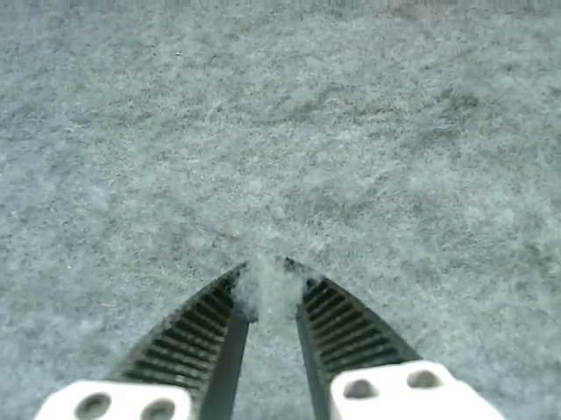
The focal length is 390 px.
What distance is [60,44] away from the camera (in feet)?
0.710

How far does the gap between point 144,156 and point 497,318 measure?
16.6 centimetres

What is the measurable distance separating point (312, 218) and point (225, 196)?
4.0 cm

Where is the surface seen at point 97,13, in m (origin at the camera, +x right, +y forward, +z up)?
(-0.103, 0.223, 0.111)

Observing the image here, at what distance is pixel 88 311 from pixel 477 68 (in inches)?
8.29

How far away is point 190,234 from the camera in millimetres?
172

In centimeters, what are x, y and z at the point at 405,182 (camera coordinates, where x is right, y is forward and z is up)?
(5.5, 17.4, 1.2)

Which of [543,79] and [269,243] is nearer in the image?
[269,243]

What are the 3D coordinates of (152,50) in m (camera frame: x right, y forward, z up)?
(-0.068, 0.210, 0.084)

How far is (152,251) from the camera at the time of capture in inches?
6.71

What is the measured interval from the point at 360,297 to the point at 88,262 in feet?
0.379

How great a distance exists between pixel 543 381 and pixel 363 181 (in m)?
0.101

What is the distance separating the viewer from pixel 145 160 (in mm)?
186

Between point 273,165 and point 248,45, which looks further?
point 248,45

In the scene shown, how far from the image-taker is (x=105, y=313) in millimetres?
162

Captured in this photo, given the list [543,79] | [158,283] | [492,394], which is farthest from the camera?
[543,79]

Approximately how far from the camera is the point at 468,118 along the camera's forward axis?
0.609 feet

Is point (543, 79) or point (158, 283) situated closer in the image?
point (158, 283)

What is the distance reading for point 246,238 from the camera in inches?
6.67

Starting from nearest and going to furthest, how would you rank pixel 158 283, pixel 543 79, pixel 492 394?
pixel 492 394, pixel 158 283, pixel 543 79

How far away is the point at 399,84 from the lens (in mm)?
194

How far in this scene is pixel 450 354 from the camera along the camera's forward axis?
0.148 meters

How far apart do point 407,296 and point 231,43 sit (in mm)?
152
